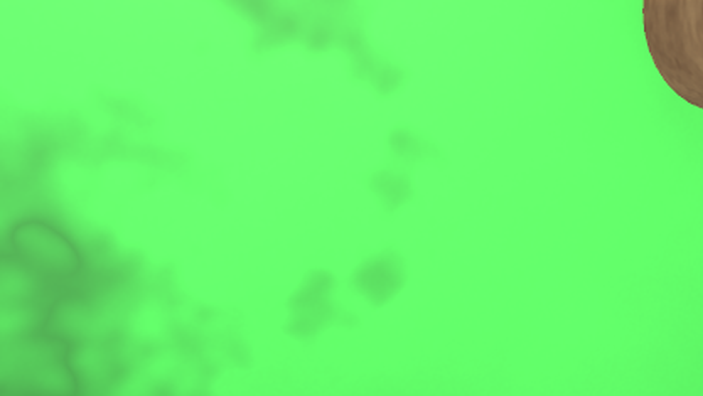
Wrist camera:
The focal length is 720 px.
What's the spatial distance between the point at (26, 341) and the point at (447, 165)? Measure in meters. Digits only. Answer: 0.063
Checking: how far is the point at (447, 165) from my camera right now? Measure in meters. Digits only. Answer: 0.109
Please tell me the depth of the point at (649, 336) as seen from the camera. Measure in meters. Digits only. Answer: 0.123
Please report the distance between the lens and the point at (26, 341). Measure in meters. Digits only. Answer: 0.101
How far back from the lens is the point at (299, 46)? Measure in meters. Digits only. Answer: 0.101
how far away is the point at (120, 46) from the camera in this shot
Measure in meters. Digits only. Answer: 0.096
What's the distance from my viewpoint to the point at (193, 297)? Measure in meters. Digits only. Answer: 0.104
